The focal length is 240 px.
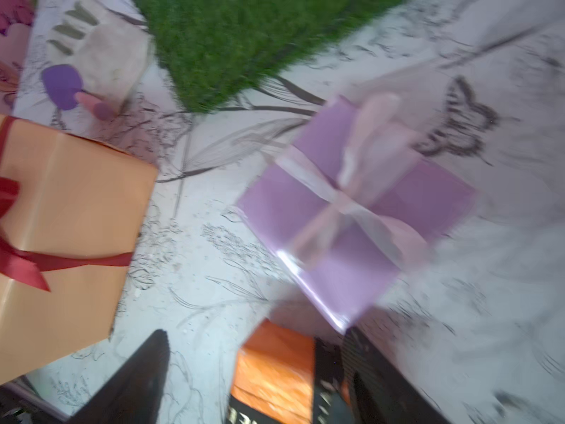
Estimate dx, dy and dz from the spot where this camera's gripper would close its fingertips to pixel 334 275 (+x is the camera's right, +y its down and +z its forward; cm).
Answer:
(5.0, -0.4, 9.6)

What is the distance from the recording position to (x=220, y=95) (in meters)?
0.303

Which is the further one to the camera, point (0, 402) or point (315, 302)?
point (0, 402)

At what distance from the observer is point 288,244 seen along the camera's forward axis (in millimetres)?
199

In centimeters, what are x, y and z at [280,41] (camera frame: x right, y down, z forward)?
(-0.4, -18.7, 27.8)

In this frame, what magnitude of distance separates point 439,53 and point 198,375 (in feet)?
1.425

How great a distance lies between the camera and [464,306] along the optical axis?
24.2cm

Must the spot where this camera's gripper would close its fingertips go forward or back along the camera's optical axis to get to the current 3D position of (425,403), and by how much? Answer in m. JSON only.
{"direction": "back", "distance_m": 0.029}

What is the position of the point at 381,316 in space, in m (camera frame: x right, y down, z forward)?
(0.096, 0.097, 0.254)

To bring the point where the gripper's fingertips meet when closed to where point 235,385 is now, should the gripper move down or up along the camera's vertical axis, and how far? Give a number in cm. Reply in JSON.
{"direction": "down", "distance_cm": 8.5}

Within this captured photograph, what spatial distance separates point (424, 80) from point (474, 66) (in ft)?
0.144

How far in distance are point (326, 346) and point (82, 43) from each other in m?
0.589

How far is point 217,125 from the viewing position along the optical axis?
31.9cm

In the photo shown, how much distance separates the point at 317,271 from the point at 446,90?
22.5cm

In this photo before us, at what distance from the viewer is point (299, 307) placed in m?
0.270

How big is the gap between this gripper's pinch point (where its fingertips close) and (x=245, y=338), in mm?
205

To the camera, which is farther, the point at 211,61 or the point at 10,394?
the point at 10,394

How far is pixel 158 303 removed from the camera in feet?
1.006

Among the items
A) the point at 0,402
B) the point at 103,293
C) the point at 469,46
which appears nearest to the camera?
the point at 469,46

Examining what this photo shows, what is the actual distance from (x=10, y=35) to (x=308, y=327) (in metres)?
0.832

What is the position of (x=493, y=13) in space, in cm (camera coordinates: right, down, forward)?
(21.0, -18.7, 26.5)

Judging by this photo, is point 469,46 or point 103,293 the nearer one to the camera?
point 469,46

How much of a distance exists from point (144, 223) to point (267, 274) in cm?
19.5

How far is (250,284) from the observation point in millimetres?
284

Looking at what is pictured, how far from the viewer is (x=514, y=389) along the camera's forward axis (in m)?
0.228

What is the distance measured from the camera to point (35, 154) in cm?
20.4

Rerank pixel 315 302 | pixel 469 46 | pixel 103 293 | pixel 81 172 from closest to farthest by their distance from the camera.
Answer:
pixel 315 302, pixel 81 172, pixel 469 46, pixel 103 293
